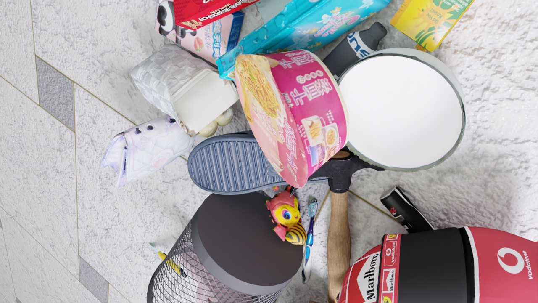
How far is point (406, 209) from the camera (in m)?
0.530
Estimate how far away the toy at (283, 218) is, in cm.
63.6
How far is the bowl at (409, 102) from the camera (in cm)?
46.3
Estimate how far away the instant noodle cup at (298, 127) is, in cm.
48.6
